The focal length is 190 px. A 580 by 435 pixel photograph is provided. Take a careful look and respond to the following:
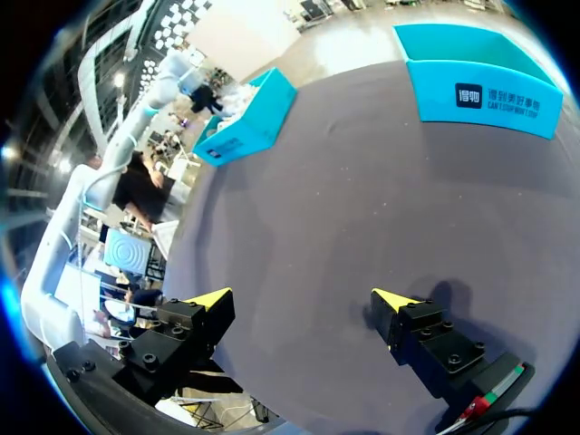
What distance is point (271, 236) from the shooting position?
1.348 feet

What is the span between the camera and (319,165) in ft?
1.32

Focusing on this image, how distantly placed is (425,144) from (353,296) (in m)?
0.30

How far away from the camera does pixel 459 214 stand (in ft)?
0.70

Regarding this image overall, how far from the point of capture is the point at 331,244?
1.062 ft

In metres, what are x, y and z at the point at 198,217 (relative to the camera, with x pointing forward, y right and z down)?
(0.682, -0.419, -0.019)

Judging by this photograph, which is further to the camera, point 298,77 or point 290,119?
point 298,77

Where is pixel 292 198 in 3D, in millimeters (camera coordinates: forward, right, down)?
(414, -23, -52)

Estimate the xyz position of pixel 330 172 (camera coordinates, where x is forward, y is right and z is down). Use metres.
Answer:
(0.380, 0.057, -0.103)

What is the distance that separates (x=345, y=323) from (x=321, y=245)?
14.3cm

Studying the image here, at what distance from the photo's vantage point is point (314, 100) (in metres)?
0.52

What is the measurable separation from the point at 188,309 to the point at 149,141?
7.58m

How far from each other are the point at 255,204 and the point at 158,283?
13.645ft

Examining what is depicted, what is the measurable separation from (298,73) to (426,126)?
3438 mm

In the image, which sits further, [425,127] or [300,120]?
[300,120]

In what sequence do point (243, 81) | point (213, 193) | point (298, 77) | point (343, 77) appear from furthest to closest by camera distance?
point (243, 81) > point (298, 77) > point (213, 193) > point (343, 77)

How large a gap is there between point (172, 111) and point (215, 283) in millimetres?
7378

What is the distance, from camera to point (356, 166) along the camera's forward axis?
1.141ft

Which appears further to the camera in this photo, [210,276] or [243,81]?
[243,81]

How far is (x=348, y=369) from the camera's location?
225mm

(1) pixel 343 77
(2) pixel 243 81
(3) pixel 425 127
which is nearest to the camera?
(3) pixel 425 127

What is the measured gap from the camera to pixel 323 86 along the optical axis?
0.53 metres

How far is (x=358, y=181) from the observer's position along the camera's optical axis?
1.098 feet
